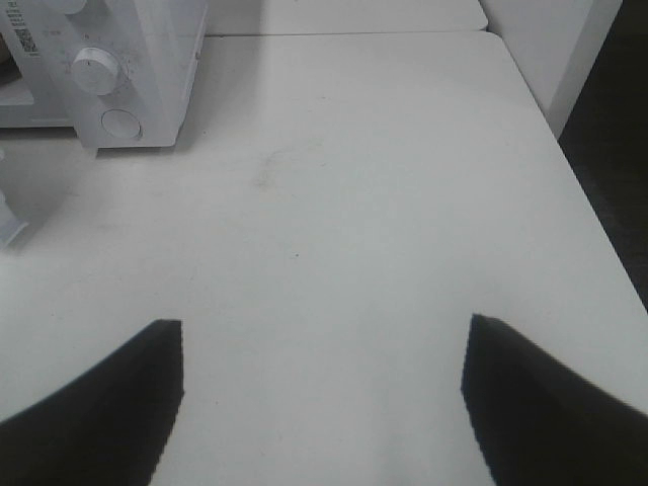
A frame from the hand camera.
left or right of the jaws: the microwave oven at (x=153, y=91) The answer is left.
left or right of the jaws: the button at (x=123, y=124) The answer is left.
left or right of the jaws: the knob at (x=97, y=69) The answer is left.
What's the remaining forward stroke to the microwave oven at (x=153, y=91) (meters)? 0.378 meters in the pointing direction.
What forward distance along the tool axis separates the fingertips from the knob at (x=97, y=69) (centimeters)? About 34.7 centimeters.
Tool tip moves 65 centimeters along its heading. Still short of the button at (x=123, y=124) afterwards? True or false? false
